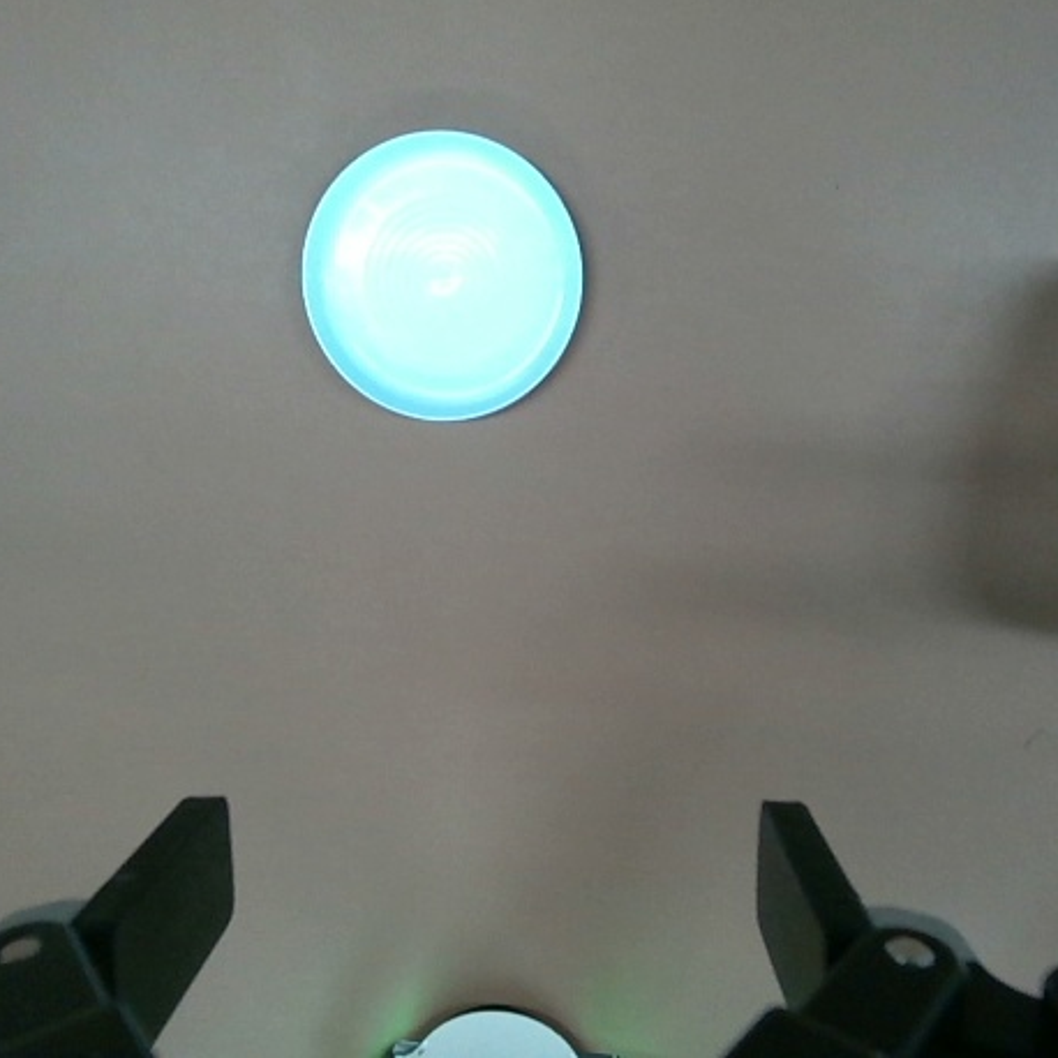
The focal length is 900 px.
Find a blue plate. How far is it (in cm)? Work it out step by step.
Position in the image: (442, 262)
Edges: (442, 132), (442, 419)
Span in the image = 419 - 132 = 287 px
True span ~ 18.2 cm
Depth = focal length * true span / span in the image = 900 * 18.2 / 287 = 57.1 cm
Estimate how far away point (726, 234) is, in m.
0.585
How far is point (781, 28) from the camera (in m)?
0.558
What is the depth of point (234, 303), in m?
0.607
